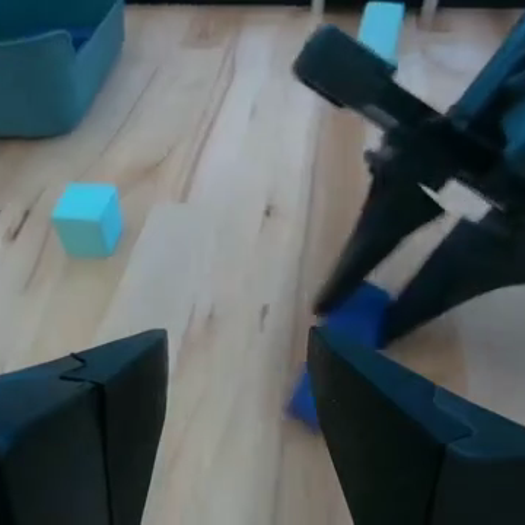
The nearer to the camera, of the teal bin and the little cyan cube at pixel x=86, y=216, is the little cyan cube.
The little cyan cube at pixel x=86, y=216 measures 4.0 centimetres across.
